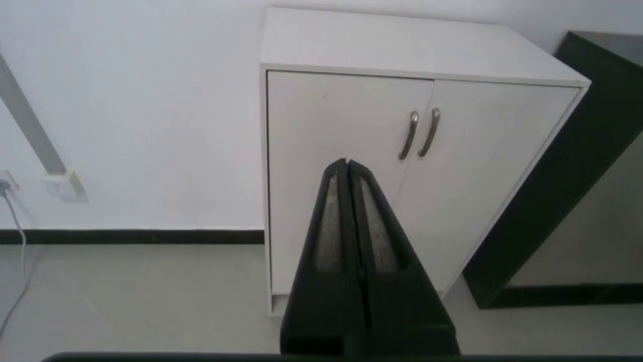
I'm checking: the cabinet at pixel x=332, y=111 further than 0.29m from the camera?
Yes.
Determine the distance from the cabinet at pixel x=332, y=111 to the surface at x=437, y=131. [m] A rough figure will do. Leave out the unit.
0.17
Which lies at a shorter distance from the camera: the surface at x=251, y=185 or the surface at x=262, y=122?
surface at x=262, y=122
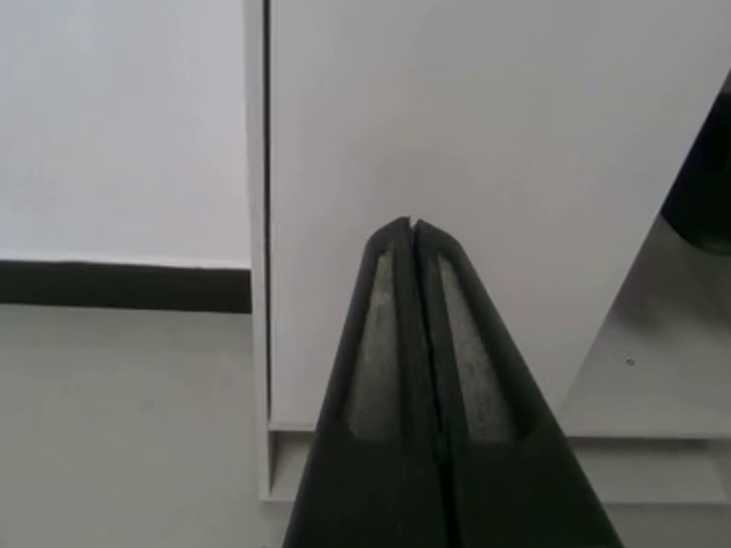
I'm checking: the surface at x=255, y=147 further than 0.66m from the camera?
No.
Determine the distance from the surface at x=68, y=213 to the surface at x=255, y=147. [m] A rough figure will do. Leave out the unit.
0.42
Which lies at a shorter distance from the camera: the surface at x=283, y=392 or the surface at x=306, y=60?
surface at x=306, y=60
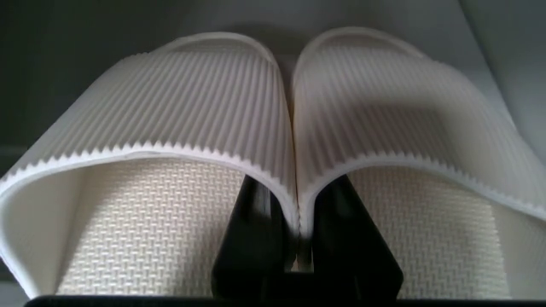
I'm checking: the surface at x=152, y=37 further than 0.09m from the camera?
Yes.
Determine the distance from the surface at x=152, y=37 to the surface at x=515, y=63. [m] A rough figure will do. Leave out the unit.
0.27
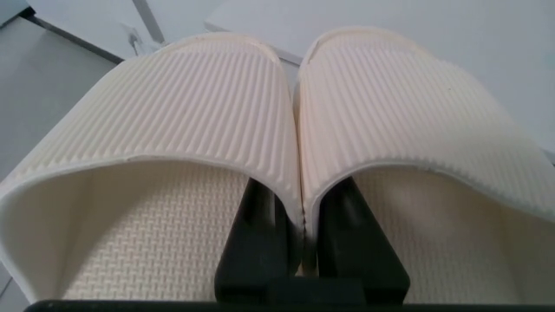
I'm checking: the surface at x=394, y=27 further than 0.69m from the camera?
No.
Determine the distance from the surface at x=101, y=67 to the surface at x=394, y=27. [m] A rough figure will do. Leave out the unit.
0.94
